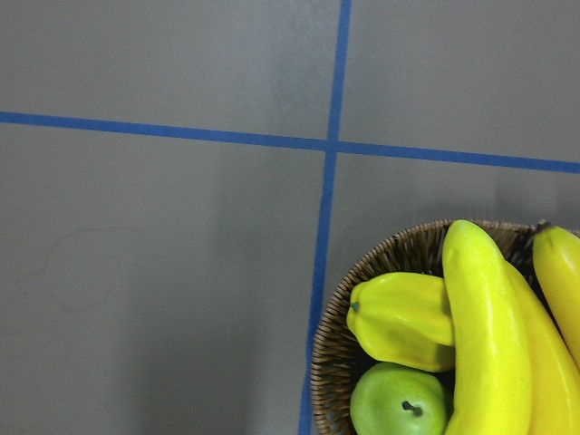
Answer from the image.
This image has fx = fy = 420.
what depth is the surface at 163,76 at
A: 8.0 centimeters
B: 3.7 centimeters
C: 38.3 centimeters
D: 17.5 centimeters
C: 38.3 centimeters
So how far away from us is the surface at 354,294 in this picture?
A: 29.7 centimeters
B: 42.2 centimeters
A: 29.7 centimeters
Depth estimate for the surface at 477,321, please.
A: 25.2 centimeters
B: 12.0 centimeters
A: 25.2 centimeters
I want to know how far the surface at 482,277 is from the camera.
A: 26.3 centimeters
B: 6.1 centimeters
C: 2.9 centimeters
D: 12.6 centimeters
A: 26.3 centimeters
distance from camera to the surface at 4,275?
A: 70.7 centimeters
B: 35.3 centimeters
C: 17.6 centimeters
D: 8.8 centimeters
B: 35.3 centimeters
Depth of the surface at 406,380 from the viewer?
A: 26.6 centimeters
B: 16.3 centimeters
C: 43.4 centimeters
A: 26.6 centimeters
